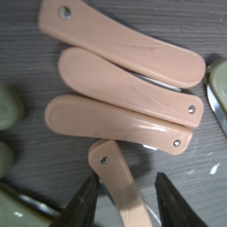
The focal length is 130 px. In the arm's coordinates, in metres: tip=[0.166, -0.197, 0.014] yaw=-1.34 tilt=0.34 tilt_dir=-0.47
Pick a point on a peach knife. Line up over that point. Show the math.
Peach knife: pixel (110, 163)
Spot straight below the gripper: (125, 180)
Error right in the image ≈ -0.011 m
Error up in the image ≈ 0.020 m
Image right, in the arm's axes = (cos(yaw), sin(yaw)) = (cos(-1.34), sin(-1.34)) = (0.229, -0.973)
Image up, in the arm's axes = (-sin(yaw), cos(yaw)) = (0.973, 0.229)
Move = error right × image right + error up × image up = -0.011 × (0.229, -0.973) + 0.020 × (0.973, 0.229) = (0.017, 0.015) m
Target = tip + move = (0.166, -0.197) + (0.017, 0.015) = (0.183, -0.182) m
Distance to move = √(0.017² + 0.015²) = 0.023 m
Lined up to begin with (within 0.02 m)? 0.023 ≥ 0.02, so no
